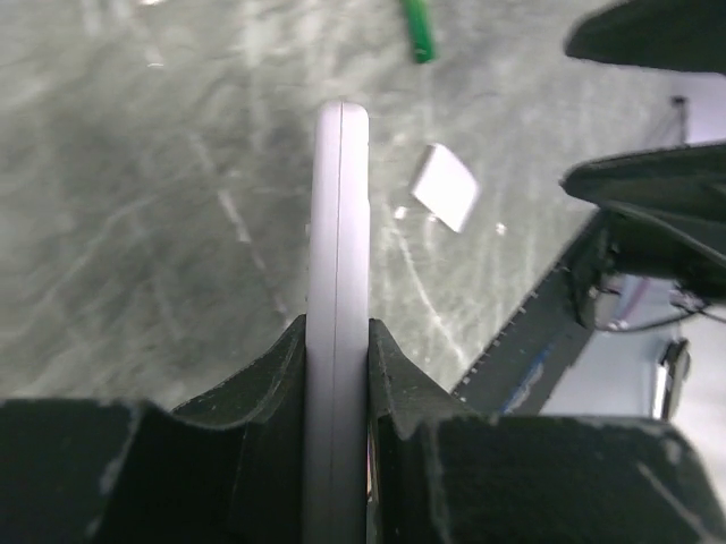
- Is the spot at (120,108) in excess of 20 cm from the lens?
- no
- Need depth of the spot at (72,246) from the camera. Reply in plain English.
- The camera is 13.7 cm from the spot at (72,246).
- Distance from the spot at (55,91) to the spot at (528,166)? Reply in plain English.
- Estimated: 29.1 cm.
